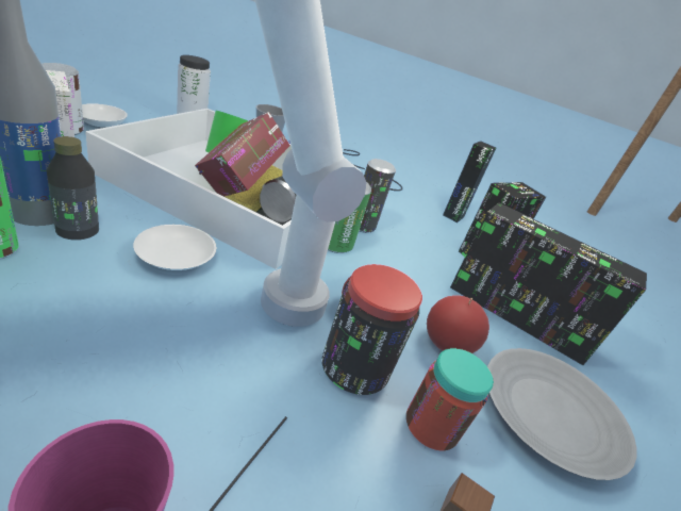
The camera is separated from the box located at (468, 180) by 36 inches.
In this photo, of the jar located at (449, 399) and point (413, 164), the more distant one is point (413, 164).
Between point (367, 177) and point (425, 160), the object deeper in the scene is point (425, 160).
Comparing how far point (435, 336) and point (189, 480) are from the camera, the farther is point (435, 336).
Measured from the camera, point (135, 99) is 43 inches away.
